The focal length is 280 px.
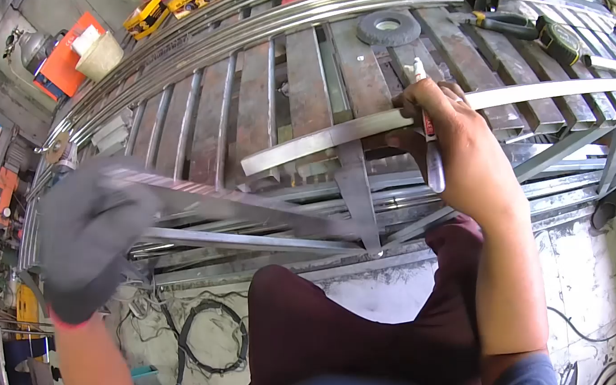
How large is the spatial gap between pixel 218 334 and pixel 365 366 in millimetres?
938

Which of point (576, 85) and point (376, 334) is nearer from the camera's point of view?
point (576, 85)

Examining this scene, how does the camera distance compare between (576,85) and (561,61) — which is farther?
(561,61)

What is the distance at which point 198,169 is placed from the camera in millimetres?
345

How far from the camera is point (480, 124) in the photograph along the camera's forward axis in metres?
0.200

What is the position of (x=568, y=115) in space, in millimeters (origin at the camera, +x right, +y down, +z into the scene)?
(349, -121, 240)

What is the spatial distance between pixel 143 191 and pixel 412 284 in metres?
1.067

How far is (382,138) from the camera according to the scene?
0.273 meters

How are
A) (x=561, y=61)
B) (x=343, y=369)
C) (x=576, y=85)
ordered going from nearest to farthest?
(x=576, y=85), (x=561, y=61), (x=343, y=369)

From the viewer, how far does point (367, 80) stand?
32.3 cm

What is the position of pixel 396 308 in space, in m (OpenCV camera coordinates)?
(0.351, 0.459, 0.992)

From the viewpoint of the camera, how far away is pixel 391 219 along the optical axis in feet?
3.030

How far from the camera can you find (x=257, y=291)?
65.5 centimetres

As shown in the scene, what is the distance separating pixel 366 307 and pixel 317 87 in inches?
36.29

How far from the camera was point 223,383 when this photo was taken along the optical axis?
1017 millimetres

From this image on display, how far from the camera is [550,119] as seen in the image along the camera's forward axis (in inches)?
9.42

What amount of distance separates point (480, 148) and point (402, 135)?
0.082 m

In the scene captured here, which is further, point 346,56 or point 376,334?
point 376,334

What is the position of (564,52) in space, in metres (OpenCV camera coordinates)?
(0.382, -0.238, 0.243)

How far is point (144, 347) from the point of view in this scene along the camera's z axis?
123.3 centimetres

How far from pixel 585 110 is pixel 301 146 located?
1.328ft

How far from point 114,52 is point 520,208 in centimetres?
103.4

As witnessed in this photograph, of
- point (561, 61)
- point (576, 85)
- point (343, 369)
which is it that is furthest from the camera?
point (343, 369)
